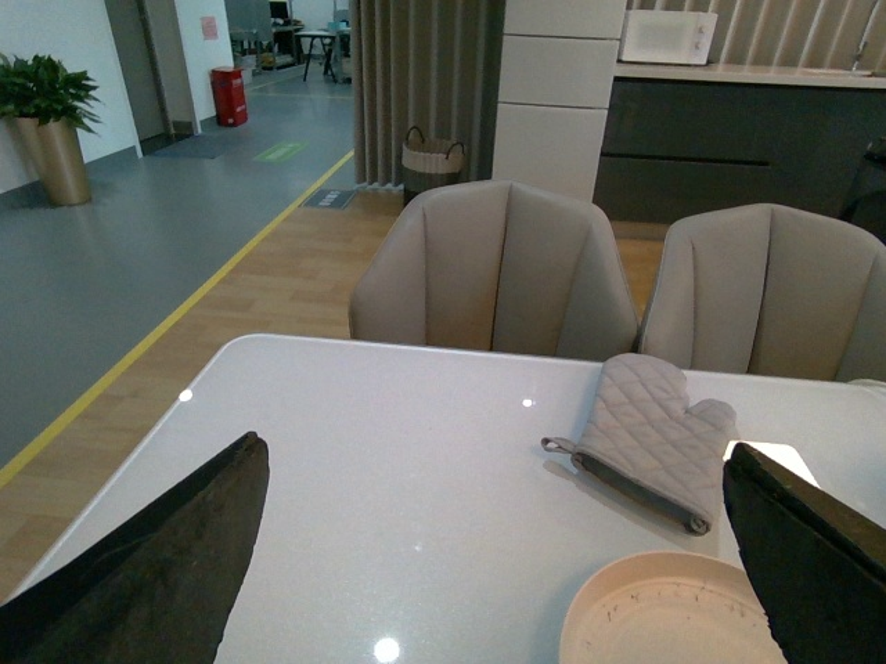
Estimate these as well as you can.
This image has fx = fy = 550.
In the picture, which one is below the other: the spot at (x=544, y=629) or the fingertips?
The spot at (x=544, y=629)
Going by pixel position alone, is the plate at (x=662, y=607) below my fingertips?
Yes
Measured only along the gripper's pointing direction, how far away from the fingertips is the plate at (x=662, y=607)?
About 19.2 cm
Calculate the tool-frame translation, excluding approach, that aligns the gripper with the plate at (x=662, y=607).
16.6 cm to the right / 33.2 cm down
